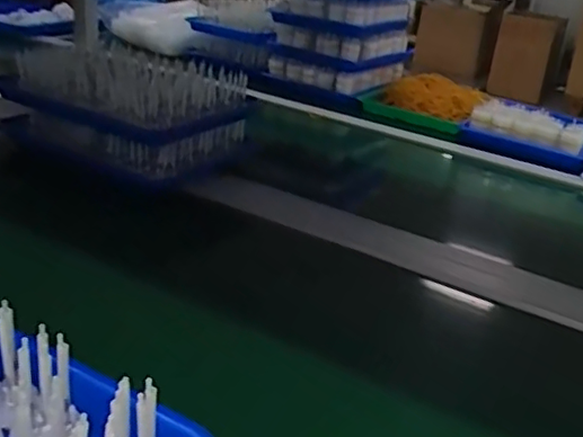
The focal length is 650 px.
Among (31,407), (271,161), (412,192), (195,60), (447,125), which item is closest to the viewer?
(31,407)

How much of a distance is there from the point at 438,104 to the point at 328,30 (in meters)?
0.29

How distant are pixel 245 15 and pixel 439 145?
607mm

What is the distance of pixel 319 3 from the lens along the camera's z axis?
140.0 cm

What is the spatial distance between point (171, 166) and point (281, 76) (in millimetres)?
662

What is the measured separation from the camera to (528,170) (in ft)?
3.98

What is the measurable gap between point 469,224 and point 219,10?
1.07m

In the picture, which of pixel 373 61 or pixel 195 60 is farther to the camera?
pixel 373 61

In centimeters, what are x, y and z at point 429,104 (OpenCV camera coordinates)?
(29.2, -24.3, 137.6)

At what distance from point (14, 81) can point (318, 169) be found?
28.52 inches

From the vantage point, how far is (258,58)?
5.001ft

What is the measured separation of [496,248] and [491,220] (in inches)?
4.49

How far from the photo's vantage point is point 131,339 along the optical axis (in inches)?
26.30

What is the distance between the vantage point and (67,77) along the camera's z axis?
95.9cm

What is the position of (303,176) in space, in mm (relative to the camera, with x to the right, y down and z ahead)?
(30, -101, 1557)

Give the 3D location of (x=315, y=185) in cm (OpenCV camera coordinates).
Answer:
(5.7, -7.9, 155.6)

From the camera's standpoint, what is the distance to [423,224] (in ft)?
6.28

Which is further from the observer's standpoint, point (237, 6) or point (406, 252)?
point (237, 6)

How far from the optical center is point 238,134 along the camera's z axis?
1.00 metres

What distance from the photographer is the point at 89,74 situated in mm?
949

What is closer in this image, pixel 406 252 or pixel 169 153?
pixel 169 153

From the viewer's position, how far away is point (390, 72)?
1.57 metres

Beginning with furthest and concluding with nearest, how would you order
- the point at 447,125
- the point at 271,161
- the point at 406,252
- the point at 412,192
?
the point at 412,192 > the point at 271,161 > the point at 447,125 > the point at 406,252
